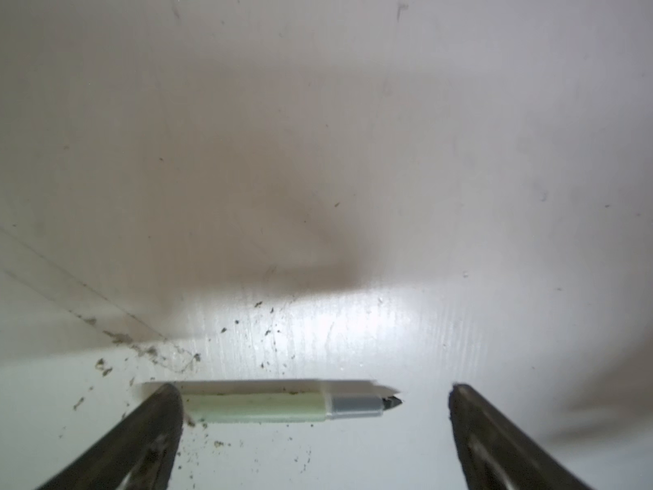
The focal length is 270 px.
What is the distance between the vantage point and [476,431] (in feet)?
0.268

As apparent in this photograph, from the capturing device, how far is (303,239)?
4.54 inches

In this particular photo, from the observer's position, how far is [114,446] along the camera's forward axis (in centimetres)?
6.4

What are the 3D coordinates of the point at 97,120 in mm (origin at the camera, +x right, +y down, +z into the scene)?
(-78, -40, 89)

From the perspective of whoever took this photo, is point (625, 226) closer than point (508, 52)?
No

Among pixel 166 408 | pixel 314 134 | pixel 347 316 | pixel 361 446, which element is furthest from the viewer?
pixel 361 446

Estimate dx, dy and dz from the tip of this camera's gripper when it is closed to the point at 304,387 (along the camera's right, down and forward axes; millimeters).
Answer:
(-8, 15, 38)

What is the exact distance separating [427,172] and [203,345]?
12.0cm

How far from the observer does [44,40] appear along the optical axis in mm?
82

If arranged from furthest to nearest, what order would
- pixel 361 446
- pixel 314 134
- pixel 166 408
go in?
pixel 361 446, pixel 314 134, pixel 166 408

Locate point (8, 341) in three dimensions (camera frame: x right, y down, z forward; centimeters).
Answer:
(-12.1, 3.4, 9.9)

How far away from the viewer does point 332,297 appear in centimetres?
12.5

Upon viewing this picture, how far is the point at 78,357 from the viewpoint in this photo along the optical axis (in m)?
0.106

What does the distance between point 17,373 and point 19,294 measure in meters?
0.032

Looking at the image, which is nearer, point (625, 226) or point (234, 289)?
point (234, 289)

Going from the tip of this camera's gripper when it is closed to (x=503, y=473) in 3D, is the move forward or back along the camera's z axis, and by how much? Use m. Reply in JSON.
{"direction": "back", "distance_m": 0.024}

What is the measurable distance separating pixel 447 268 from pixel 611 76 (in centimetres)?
10.9

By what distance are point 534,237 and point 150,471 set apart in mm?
180

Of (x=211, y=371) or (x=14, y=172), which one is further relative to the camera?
(x=211, y=371)

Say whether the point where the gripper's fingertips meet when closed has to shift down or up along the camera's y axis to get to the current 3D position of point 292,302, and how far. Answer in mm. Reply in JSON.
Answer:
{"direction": "up", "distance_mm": 26}

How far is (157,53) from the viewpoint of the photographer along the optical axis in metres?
0.089

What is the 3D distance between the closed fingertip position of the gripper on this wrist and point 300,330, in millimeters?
34

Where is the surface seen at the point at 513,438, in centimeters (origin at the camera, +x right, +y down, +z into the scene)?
(4.7, 4.6, 7.1)

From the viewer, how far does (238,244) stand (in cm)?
11.0

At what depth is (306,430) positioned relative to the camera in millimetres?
140

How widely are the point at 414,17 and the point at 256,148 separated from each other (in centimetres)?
7.5

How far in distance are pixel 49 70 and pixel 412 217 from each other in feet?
0.455
